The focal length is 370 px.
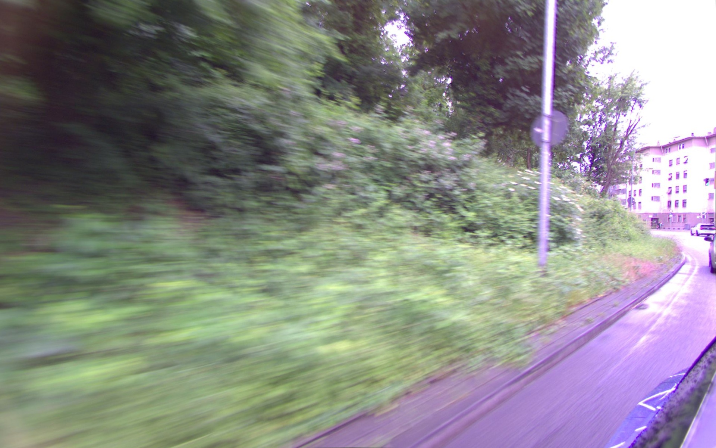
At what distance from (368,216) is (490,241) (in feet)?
9.84

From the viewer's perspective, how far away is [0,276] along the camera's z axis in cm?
339

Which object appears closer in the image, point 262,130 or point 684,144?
point 262,130

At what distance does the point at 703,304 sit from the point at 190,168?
31.4 ft

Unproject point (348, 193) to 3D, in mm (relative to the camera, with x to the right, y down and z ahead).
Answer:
(-111, -627, 9144)

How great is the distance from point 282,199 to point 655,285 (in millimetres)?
8468

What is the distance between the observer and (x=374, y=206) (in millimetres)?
7469

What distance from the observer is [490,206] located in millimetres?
9492

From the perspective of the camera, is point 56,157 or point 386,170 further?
point 386,170

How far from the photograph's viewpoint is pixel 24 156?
5006 millimetres

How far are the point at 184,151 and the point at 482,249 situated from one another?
6.01 m

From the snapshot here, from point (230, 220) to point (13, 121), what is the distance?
12.1 ft

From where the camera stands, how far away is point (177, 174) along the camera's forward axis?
636 centimetres

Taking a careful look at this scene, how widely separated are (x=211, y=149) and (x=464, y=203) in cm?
631

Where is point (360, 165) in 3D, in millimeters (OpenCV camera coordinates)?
(184, -1246, 8831)

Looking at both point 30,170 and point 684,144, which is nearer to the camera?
point 30,170

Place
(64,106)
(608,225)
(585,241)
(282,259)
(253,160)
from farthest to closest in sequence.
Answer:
(608,225) > (585,241) > (253,160) > (64,106) > (282,259)

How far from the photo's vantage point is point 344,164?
25.6 ft

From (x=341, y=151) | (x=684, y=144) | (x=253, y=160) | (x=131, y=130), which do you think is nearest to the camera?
(x=131, y=130)

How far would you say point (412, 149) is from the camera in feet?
32.8

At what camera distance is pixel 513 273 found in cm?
535

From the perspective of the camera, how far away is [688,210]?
74.5 metres

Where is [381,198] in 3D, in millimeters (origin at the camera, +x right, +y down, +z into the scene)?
(586, -425, 7617)
